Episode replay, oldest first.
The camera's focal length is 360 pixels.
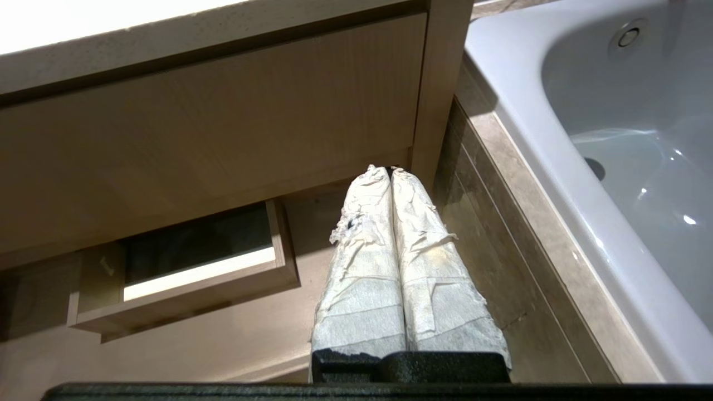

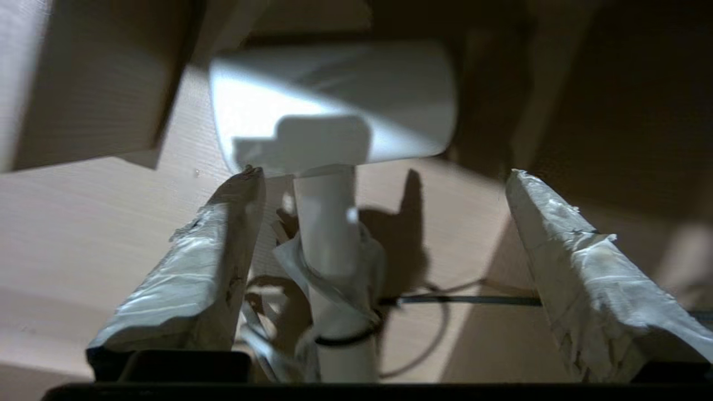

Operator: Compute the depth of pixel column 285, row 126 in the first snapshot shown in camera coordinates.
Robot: approx. 0.547 m
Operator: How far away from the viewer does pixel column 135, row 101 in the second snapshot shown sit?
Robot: approx. 0.182 m
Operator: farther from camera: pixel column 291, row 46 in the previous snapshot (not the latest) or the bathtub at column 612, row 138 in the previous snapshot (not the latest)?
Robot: the bathtub at column 612, row 138 in the previous snapshot (not the latest)
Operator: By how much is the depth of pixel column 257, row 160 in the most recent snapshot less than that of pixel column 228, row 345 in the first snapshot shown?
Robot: 0.585 m
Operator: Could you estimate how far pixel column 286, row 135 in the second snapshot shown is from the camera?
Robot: approx. 0.178 m
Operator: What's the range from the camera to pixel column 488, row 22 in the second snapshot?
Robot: approx. 0.246 m
